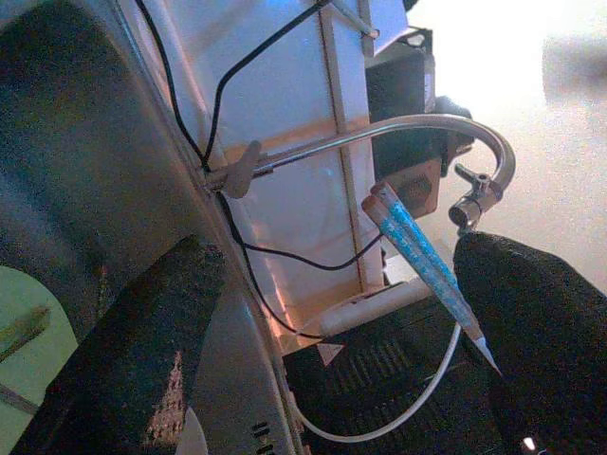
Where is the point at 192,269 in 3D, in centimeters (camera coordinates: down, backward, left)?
(0.9, -8.4, 2.5)

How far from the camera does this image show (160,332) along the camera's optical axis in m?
0.069

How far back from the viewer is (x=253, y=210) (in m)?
0.572

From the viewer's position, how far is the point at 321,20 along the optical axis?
412 mm

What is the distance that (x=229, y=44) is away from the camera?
1.355ft

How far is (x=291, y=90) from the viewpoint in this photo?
18.10 inches

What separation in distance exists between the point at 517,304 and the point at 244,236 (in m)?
0.500

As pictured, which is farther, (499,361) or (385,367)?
(385,367)

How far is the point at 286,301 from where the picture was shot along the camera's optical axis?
2.402 ft

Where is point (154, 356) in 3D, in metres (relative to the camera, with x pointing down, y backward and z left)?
(0.022, -0.066, 0.026)

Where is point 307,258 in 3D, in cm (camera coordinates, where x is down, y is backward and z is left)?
(5.1, -68.0, -0.1)

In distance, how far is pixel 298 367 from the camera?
59.4 centimetres

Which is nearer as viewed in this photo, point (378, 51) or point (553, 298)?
point (553, 298)

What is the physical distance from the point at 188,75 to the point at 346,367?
45.2 cm

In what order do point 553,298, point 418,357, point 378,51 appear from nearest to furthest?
point 553,298, point 378,51, point 418,357

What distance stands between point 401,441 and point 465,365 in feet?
0.465

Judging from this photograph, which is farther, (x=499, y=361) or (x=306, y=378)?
(x=306, y=378)

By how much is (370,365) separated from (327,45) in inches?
17.40

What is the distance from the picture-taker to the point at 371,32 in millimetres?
430

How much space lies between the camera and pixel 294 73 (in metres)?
0.446

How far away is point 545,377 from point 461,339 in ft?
1.847

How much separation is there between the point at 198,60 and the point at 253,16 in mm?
74

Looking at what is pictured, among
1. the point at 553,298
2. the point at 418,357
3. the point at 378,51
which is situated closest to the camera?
the point at 553,298
